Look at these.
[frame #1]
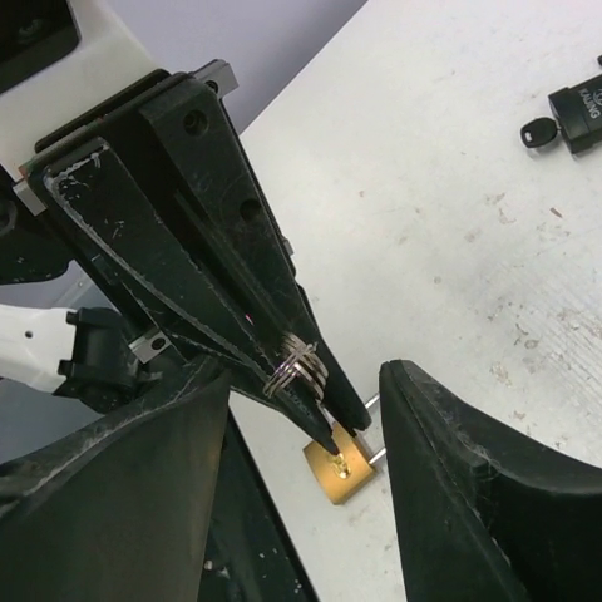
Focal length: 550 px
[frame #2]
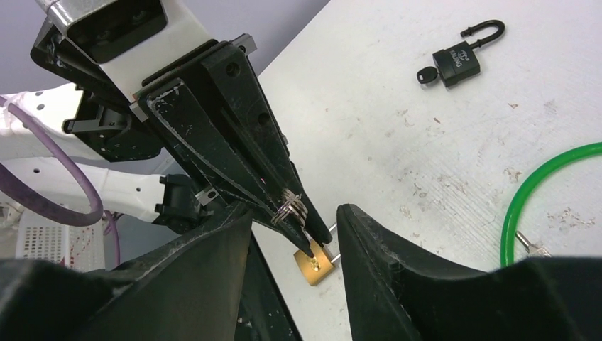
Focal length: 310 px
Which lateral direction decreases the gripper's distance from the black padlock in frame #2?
right
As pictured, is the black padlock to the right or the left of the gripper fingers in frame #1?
right
